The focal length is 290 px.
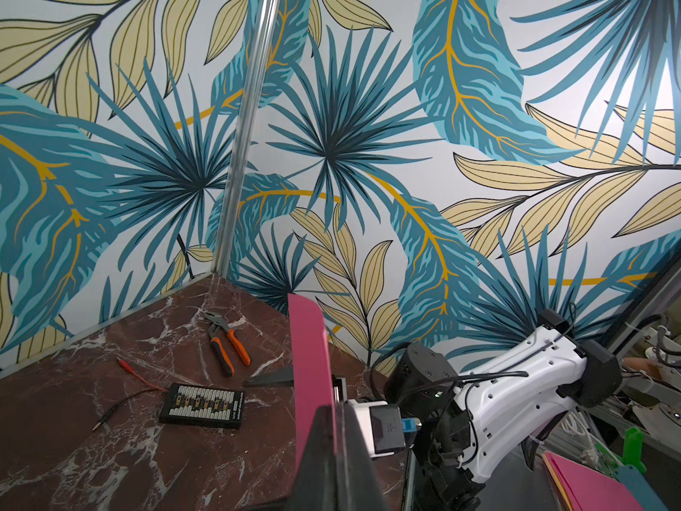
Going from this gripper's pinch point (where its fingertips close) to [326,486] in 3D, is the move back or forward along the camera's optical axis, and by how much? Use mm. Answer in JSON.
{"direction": "back", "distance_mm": 31}

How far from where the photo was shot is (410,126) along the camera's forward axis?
0.68 meters

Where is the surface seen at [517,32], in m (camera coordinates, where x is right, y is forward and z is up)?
(0.344, 0.566, 0.408)

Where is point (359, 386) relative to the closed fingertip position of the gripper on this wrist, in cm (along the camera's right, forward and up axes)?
(5.0, 66.4, -27.4)

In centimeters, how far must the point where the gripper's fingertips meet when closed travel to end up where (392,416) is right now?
15.7

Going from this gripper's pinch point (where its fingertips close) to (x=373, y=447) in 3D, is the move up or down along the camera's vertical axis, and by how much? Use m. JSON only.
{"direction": "down", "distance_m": 0.085}

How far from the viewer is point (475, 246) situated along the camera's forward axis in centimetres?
70.3

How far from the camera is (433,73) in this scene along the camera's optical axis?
630 mm

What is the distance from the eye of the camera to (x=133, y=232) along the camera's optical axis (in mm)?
640

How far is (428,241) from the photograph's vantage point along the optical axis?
733 mm

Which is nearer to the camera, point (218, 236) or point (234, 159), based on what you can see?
point (234, 159)

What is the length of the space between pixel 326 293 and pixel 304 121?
0.46 meters

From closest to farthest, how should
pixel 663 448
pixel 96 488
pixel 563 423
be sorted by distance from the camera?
pixel 96 488
pixel 563 423
pixel 663 448

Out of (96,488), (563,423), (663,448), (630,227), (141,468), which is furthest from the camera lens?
(663,448)

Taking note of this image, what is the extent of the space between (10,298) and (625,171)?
1.15m

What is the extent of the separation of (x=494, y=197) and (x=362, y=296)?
1.348ft

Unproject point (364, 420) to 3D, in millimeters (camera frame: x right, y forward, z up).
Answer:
(18, 222, -119)

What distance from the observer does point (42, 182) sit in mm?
448

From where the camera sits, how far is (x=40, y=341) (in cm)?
53.9

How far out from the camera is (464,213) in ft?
2.26

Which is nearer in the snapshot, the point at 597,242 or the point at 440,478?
the point at 440,478

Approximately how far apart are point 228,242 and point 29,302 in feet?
1.63

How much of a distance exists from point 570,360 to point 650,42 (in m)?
0.55

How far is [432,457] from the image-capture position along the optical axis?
1.136 ft

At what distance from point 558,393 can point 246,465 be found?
0.52 meters

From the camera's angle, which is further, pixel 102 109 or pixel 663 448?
pixel 663 448

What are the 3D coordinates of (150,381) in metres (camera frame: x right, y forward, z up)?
(-0.381, 0.561, -0.236)
